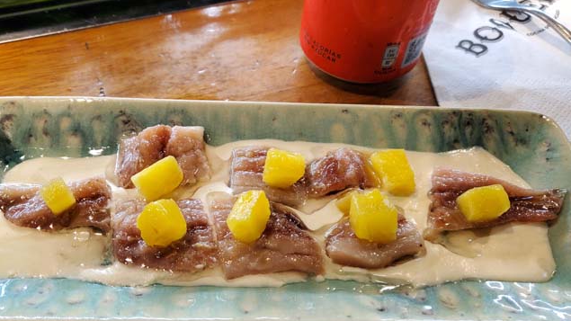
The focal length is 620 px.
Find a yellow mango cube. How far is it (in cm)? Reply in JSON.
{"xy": [484, 203], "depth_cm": 24.8}
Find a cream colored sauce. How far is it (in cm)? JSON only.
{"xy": [317, 217], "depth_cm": 26.2}
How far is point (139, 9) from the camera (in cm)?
36.4
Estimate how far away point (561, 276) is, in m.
0.240
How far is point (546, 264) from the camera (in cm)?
24.4
